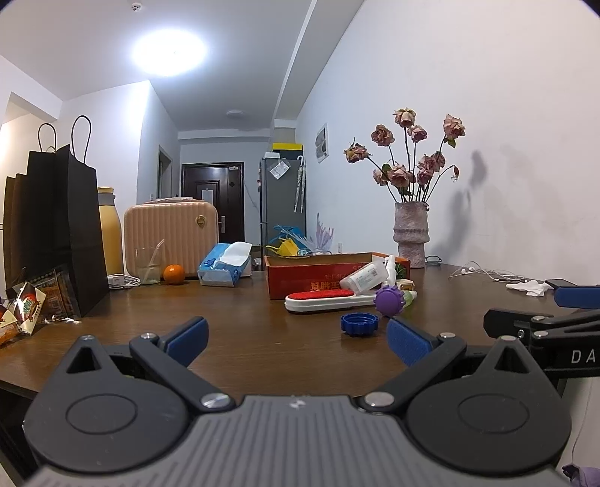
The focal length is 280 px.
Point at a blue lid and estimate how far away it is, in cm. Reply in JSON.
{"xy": [357, 324], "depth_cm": 36.1}
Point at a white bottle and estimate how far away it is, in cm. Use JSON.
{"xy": [365, 278], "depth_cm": 52.5}
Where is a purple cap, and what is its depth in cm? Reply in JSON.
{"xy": [390, 299], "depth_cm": 42.8}
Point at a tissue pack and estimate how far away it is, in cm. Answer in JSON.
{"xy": [224, 264], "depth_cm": 69.2}
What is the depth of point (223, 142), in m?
4.823
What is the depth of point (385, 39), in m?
1.273
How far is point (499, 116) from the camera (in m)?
0.680
